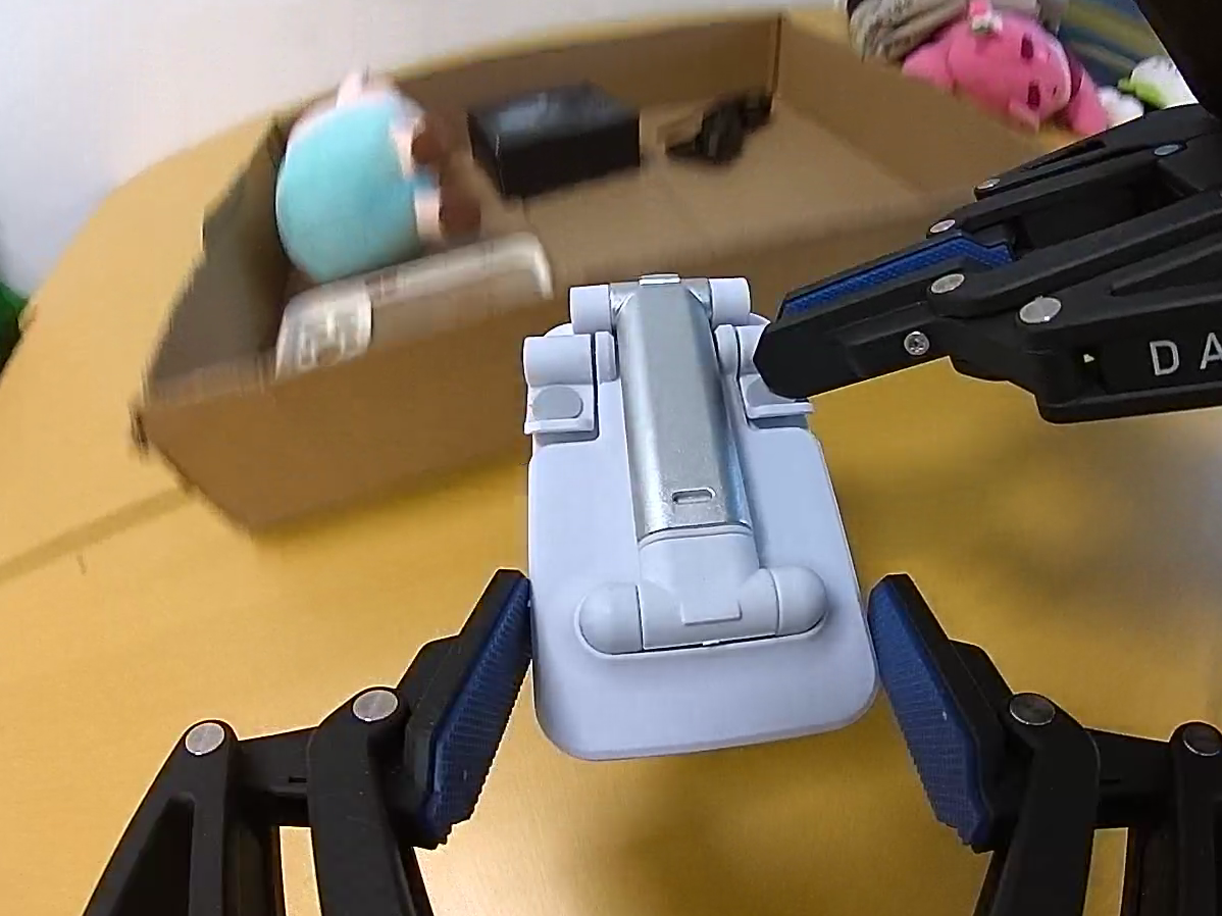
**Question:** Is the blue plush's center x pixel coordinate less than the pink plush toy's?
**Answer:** Yes.

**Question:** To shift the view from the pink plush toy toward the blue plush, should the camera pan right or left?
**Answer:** Left.

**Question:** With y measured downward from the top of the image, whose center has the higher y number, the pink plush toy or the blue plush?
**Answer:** The blue plush.

